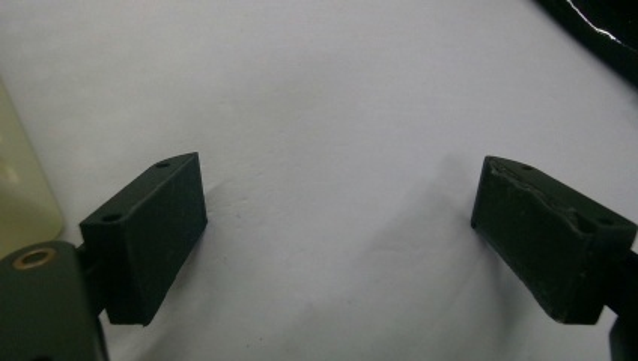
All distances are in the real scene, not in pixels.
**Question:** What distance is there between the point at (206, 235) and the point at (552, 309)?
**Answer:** 0.088m.

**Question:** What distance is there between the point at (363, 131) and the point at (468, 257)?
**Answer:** 0.054m.

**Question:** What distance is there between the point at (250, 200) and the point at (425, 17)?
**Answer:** 0.112m.

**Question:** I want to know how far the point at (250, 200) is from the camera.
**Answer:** 0.104m.

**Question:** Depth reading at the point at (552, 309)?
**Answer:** 0.063m.

